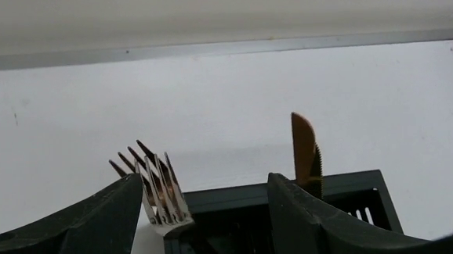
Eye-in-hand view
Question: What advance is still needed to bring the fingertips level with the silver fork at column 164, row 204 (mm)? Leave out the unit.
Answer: 8

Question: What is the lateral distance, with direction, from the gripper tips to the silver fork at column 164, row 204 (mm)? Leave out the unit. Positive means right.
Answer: -24

